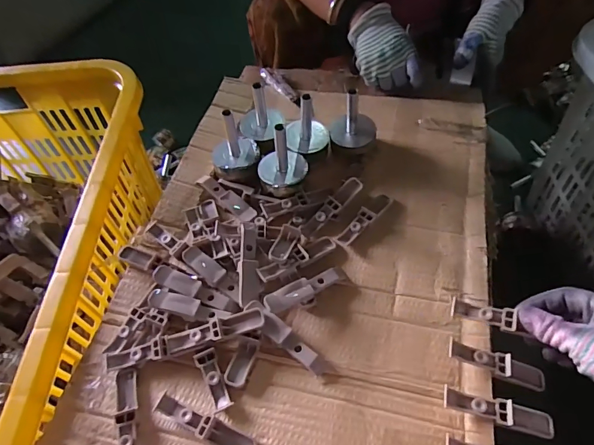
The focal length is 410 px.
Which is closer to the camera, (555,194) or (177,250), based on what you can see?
(177,250)

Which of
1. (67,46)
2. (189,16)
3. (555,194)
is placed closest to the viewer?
(555,194)

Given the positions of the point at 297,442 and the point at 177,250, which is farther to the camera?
the point at 177,250

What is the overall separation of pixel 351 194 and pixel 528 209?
1.931ft

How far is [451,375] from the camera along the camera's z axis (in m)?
0.398

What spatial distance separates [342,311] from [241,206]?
0.182 metres

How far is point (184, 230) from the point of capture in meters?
0.517

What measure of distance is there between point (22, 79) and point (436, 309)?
2.462ft

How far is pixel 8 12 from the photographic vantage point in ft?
4.767

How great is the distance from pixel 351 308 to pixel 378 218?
4.76 inches

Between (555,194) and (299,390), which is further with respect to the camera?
(555,194)

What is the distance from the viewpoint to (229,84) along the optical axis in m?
0.664

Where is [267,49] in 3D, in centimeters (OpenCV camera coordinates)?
(-5.3, -31.5, 75.2)

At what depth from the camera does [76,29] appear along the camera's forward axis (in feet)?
5.768

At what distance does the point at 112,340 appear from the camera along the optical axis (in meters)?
0.426

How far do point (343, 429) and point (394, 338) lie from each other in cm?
10.2

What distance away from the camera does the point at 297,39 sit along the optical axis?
2.391 ft

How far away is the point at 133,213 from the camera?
2.303 feet

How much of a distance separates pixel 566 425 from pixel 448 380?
0.425 m

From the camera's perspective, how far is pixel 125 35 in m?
1.986

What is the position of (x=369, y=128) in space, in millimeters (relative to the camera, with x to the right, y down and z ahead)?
(97, -124, 550)

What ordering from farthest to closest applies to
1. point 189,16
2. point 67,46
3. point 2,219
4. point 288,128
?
point 189,16 → point 67,46 → point 2,219 → point 288,128

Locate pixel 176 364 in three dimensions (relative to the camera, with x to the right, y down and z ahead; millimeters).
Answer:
(-122, 144, 419)
